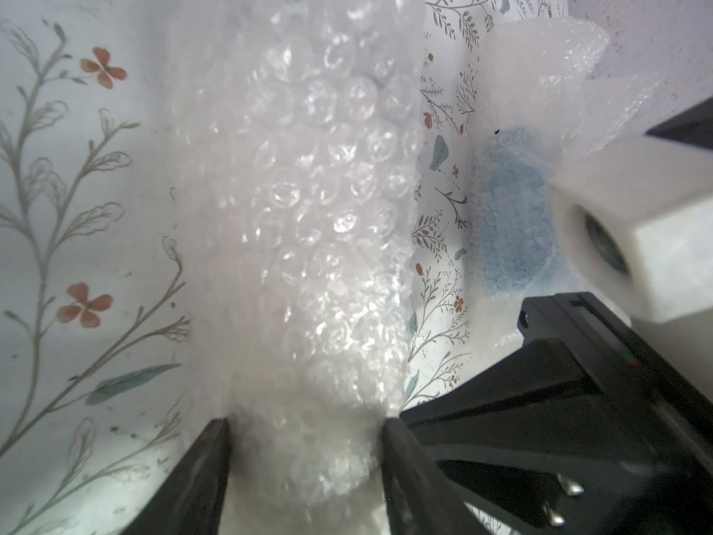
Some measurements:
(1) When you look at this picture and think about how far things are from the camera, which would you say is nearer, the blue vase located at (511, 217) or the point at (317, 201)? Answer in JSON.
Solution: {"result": "point at (317, 201)"}
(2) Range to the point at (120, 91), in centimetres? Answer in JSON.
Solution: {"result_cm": 9}
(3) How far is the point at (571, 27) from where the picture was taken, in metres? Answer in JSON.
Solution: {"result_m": 0.25}
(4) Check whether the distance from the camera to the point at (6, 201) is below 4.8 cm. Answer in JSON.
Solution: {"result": false}
